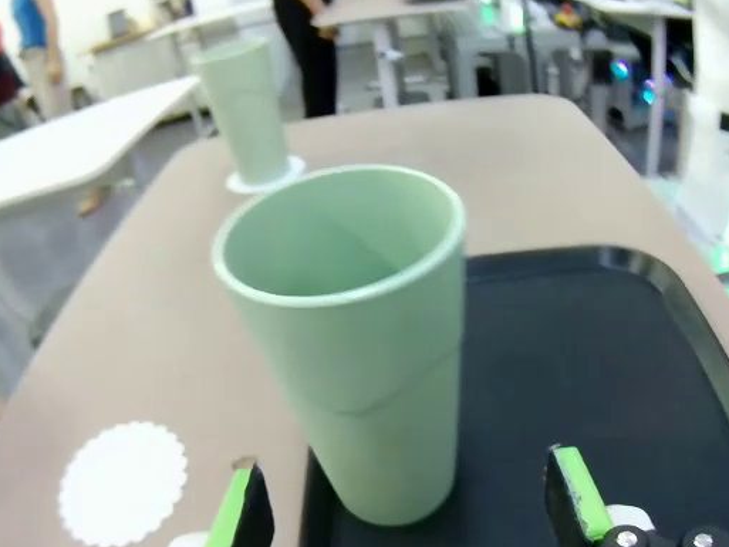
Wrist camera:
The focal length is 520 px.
Please tell me the depth of the point at (x=512, y=478) as seen from the camera. (in meters)
Answer: 0.25 m
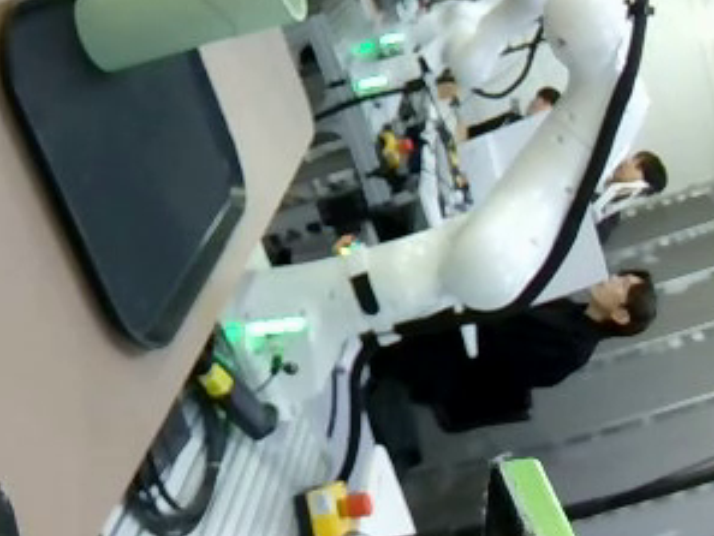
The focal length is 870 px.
Please tell me the depth of the point at (x=373, y=251) as seen from the camera. (in meters)
Answer: 1.16 m
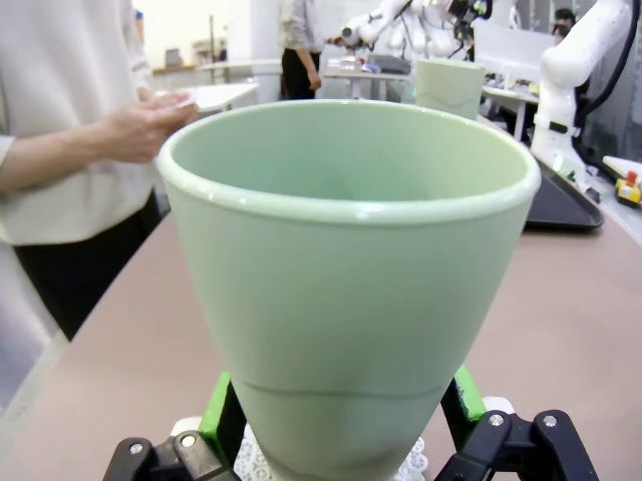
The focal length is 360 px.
Please tell me the depth of the point at (x=507, y=344) as seen from the camera. (in meters)
Answer: 0.23 m
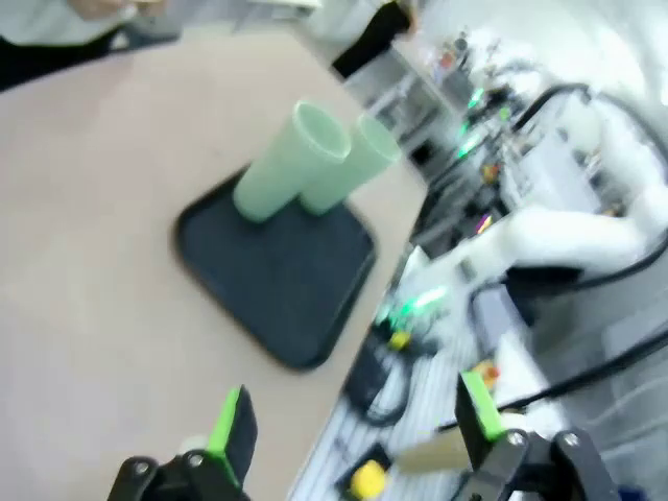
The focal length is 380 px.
Please tell me the depth of the point at (x=337, y=228) as seen from the camera. (in meters)
Answer: 0.65 m
